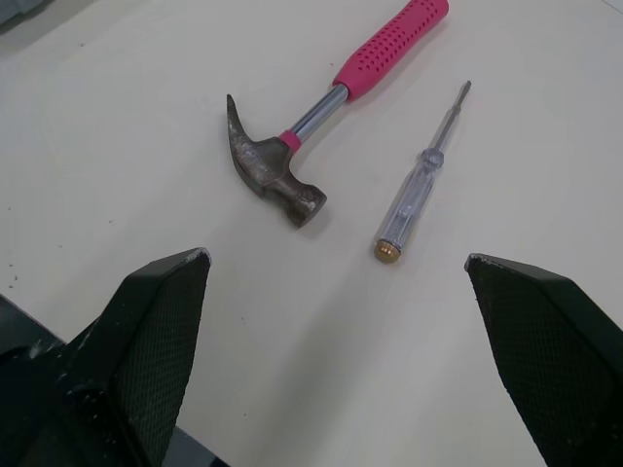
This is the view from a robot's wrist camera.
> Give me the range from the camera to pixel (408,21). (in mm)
about 221 mm
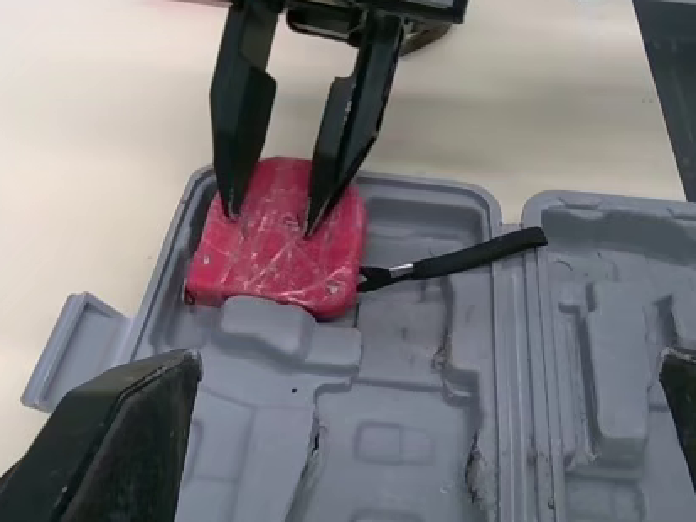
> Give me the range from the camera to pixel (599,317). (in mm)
about 221 mm
